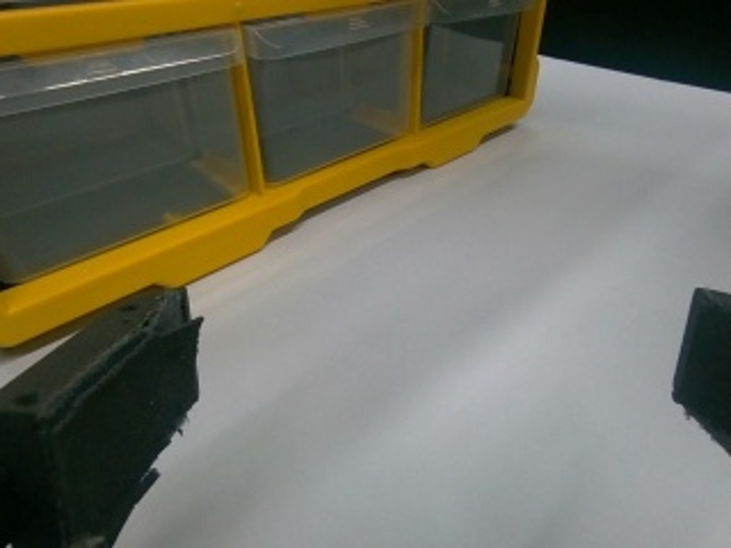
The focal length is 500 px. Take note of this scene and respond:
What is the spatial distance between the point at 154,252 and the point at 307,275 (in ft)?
0.233

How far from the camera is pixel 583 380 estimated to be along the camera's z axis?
0.195 metres

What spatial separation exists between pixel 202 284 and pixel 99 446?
0.190 m

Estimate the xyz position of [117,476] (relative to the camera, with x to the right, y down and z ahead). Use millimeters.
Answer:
(-33, 27, 68)

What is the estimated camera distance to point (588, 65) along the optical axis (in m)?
0.588

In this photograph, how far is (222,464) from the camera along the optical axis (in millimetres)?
170

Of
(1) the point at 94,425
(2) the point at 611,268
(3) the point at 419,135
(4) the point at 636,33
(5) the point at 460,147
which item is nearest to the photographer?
(1) the point at 94,425

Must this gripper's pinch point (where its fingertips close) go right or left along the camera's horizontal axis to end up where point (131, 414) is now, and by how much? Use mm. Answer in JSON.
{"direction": "left", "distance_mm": 48}

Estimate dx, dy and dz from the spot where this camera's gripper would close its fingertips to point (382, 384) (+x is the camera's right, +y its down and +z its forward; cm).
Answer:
(-0.8, 3.6, 8.3)

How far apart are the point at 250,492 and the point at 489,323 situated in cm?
12.2

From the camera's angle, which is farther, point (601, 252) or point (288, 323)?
point (601, 252)

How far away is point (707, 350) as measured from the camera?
0.073m

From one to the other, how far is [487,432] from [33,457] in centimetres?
15.0

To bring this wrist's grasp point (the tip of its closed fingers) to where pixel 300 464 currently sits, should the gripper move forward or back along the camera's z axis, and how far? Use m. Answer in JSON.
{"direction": "forward", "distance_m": 0.056}

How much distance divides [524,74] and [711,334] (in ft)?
1.196

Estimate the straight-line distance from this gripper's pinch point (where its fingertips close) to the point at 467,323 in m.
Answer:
0.115

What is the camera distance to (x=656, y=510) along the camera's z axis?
15.3 centimetres

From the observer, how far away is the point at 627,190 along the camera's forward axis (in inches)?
12.63

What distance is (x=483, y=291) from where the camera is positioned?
0.241m

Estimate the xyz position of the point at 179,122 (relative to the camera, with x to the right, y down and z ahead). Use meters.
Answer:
(-0.080, -0.066, 0.218)

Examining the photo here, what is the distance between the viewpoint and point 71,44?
0.174 m

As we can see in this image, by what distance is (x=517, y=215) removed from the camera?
296 mm

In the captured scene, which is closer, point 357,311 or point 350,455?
point 350,455

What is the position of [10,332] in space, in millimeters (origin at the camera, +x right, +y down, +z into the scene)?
(-139, 23, 200)

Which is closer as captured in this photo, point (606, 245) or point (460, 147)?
point (606, 245)

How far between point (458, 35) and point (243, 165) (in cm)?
17.4

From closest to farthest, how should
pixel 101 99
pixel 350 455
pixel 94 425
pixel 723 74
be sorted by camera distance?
pixel 94 425 → pixel 350 455 → pixel 101 99 → pixel 723 74
